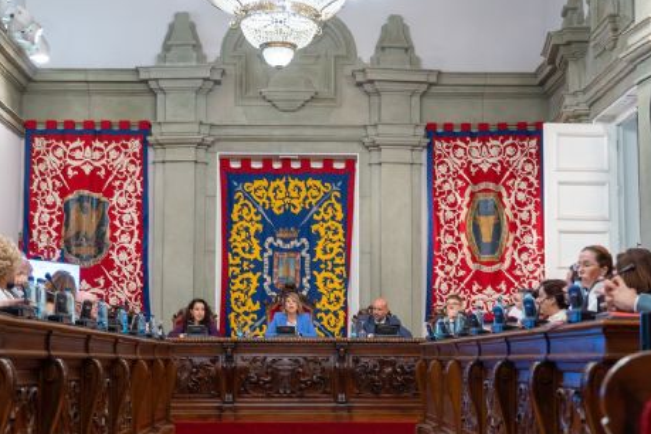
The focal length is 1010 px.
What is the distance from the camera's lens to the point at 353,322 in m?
9.56

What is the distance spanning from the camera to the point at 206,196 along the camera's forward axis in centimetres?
1146

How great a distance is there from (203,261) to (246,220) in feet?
2.21

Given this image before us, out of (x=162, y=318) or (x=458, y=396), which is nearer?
(x=458, y=396)

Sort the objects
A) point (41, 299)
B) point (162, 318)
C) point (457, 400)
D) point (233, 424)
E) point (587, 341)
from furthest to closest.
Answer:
1. point (162, 318)
2. point (233, 424)
3. point (457, 400)
4. point (41, 299)
5. point (587, 341)

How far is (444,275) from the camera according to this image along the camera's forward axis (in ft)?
37.4

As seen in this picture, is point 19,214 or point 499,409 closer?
point 499,409

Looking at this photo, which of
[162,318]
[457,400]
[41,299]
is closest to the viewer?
[41,299]

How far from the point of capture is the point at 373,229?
1143 cm

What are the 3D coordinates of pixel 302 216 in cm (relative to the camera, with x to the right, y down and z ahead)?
(-26, -1, 1153)

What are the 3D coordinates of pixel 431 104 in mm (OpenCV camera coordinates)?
(1232, -1305, 11745)

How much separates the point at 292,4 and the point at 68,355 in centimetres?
340

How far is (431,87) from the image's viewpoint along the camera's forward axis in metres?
11.7

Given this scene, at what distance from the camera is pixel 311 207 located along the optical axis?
11.5m

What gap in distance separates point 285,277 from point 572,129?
3.61m

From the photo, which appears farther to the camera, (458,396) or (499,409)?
(458,396)

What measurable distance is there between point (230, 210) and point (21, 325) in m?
8.02

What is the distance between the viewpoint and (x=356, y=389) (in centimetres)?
893

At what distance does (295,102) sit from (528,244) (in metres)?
3.11

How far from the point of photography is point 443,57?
11875 millimetres

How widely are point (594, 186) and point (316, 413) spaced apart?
11.2ft

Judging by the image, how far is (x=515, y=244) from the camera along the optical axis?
37.7 feet

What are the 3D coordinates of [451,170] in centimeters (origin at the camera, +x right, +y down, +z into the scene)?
(145, -53, 1160)
